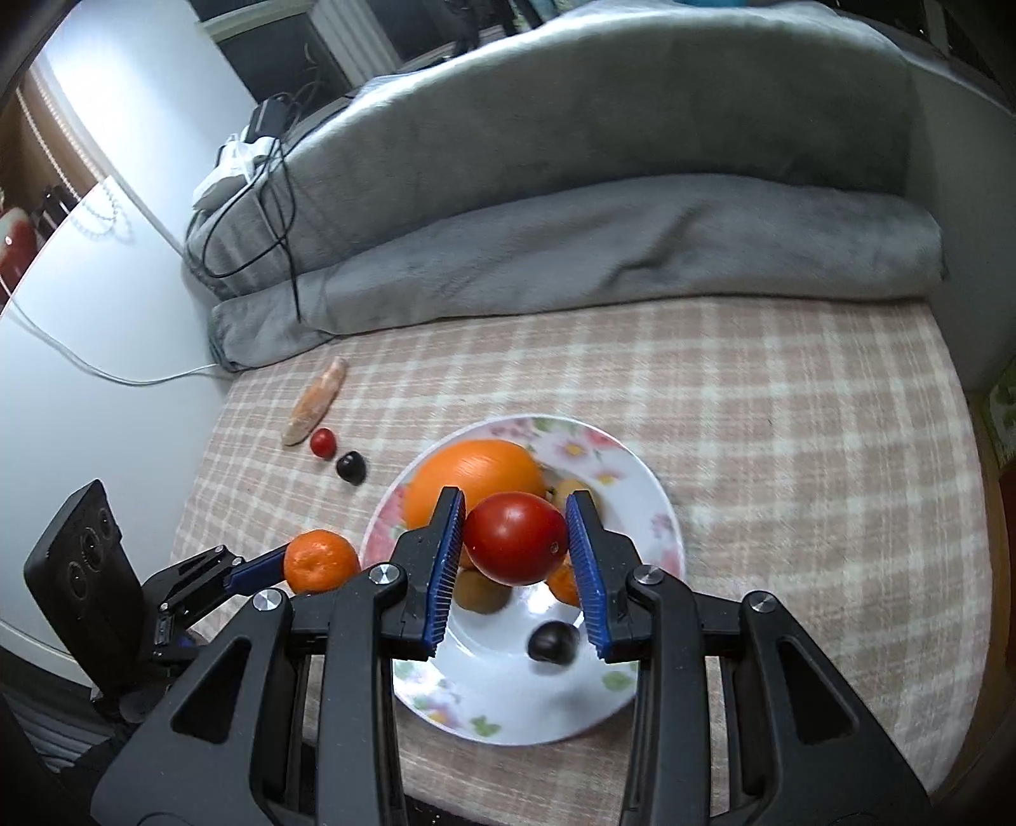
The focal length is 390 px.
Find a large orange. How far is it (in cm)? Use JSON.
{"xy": [477, 466], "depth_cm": 17.9}
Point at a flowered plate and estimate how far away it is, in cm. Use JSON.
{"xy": [481, 689], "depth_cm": 15.8}
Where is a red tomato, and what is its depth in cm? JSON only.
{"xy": [513, 534], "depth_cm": 11.3}
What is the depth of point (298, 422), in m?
0.332
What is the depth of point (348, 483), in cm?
29.2
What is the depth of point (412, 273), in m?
0.316
